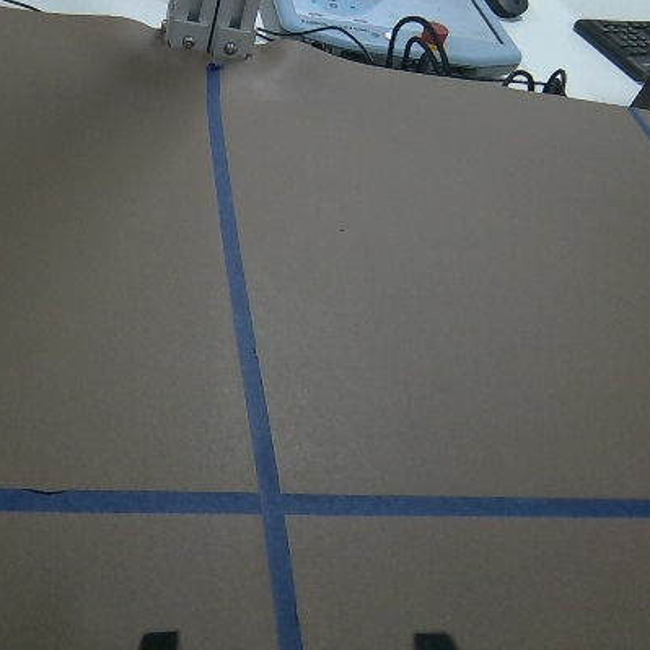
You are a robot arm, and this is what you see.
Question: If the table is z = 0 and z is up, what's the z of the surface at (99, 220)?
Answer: 0mm

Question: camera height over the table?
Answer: 298mm

